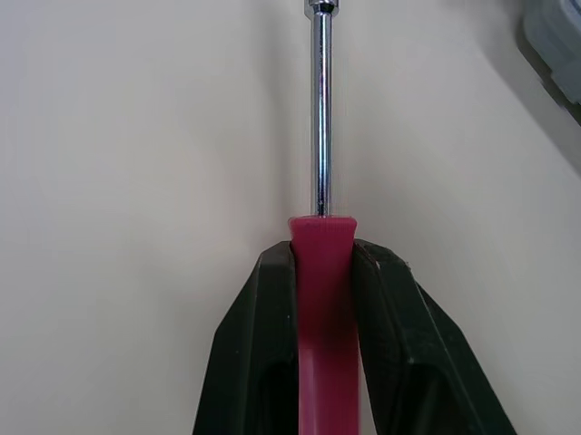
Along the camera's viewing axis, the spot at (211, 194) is 11.5 cm out.
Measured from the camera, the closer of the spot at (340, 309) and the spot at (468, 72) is the spot at (340, 309).
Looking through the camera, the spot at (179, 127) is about 11.7 cm away.
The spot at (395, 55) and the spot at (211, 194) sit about 8.1 cm from each other.
